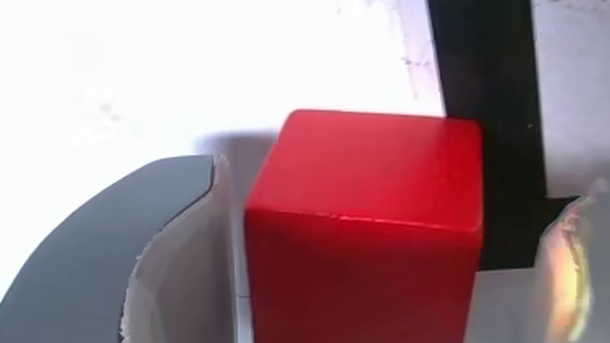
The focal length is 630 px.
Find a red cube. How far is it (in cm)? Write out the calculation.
Position in the image: (363, 249)
Edge pixels: (246, 239), (478, 259)
Size in pixels = sqrt((478 - 246)^2 + (259 - 239)^2) = 233 px
Physical size: about 4.0 cm
Distance = focal length * physical size / size in pixels = 630 * 4.0 / 233 = 10.8 cm
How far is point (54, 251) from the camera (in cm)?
9.4
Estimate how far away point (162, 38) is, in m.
0.141
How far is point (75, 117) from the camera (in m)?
0.161
